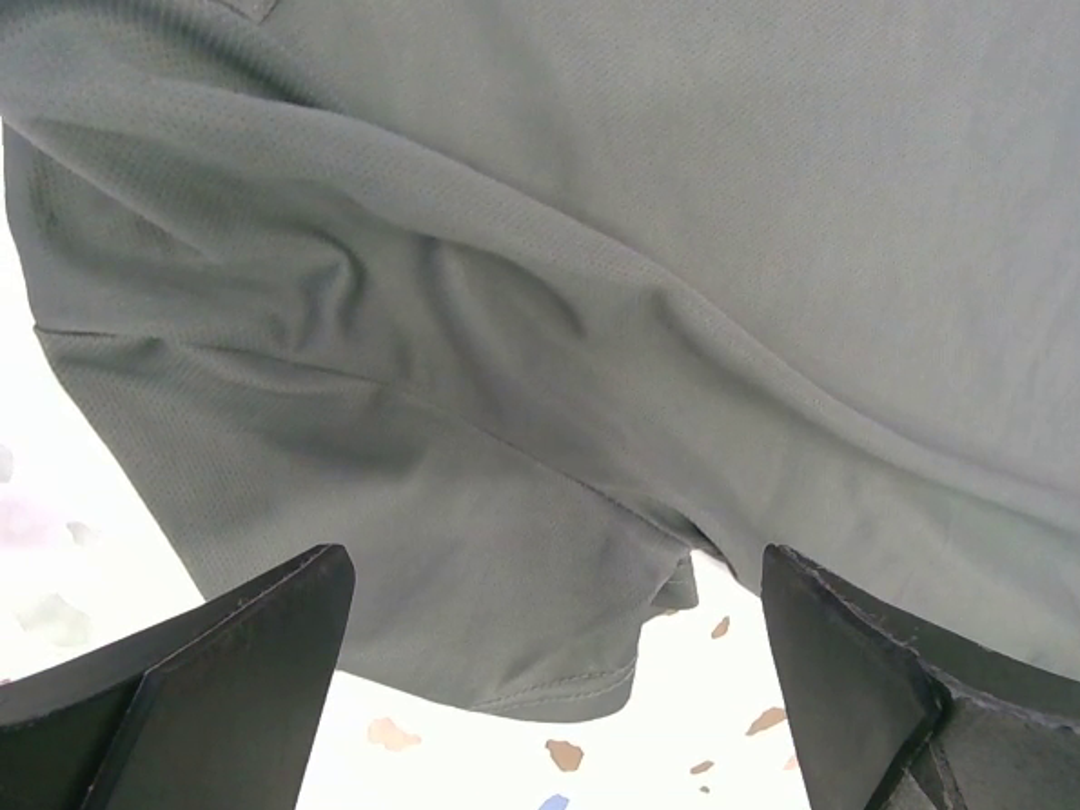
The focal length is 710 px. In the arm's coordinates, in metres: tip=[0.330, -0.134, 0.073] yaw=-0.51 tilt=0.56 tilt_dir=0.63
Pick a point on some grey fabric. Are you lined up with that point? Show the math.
Grey fabric: pixel (527, 300)
Going straight down, the gripper lands at: (505, 455)
Offset right in the image ≈ 0.006 m
Offset up in the image ≈ 0.044 m
Image right, in the arm's axes = (cos(yaw), sin(yaw)) = (cos(-0.51), sin(-0.51)) = (0.873, -0.488)
Image up, in the arm's axes = (-sin(yaw), cos(yaw)) = (0.488, 0.873)
Move = offset right × image right + offset up × image up = 0.006 × (0.873, -0.488) + 0.044 × (0.488, 0.873) = (0.027, 0.035) m
Target = tip + move = (0.330, -0.134) + (0.027, 0.035) = (0.357, -0.099) m
Distance to move = √(0.027² + 0.035²) = 0.044 m
Lined up (within 0.02 m)? 0.044 ≥ 0.02, so no
